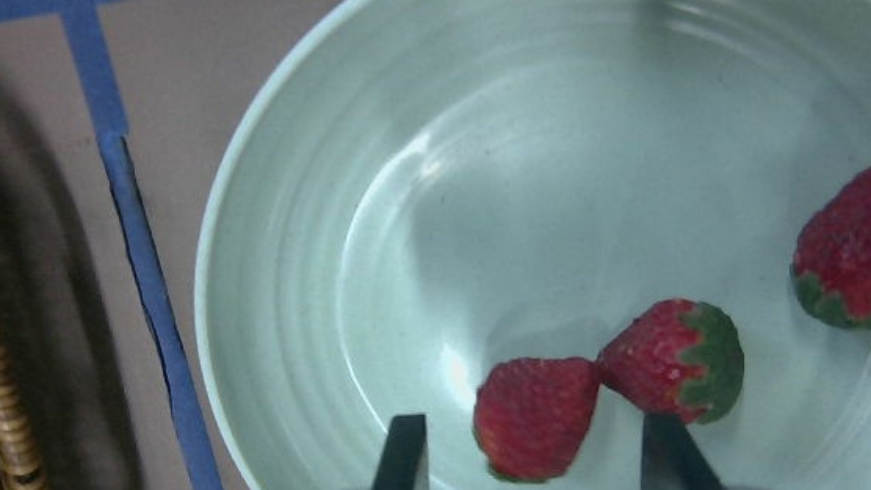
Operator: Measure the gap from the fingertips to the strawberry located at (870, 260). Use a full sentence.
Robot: Distance from the claw tips to the strawberry located at (870, 260) is estimated at 0.086 metres.
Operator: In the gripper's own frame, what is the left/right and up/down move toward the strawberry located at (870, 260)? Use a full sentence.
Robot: In the tool frame, pointing the fingers straight at the strawberry located at (870, 260) calls for a shift of 0.075 metres to the right and 0.041 metres up.
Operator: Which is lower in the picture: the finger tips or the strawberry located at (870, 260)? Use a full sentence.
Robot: The finger tips are lower in the picture.
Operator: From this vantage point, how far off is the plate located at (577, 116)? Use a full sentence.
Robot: The depth of the plate is 0.178 metres.
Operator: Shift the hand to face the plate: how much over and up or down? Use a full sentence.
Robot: You point straight at the plate after moving 0.010 metres to the right and 0.072 metres up.
